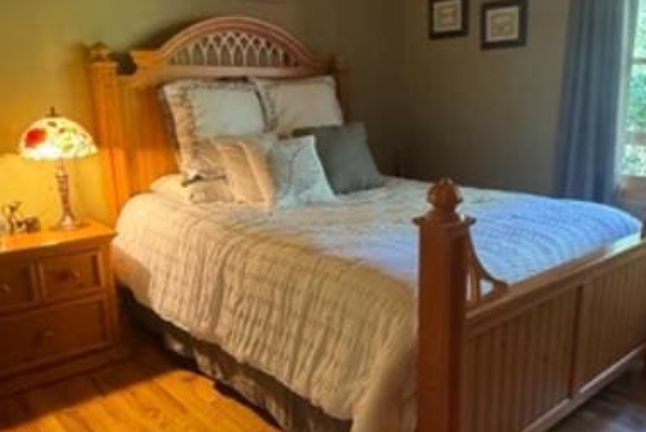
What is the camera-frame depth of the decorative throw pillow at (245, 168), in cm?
259.2
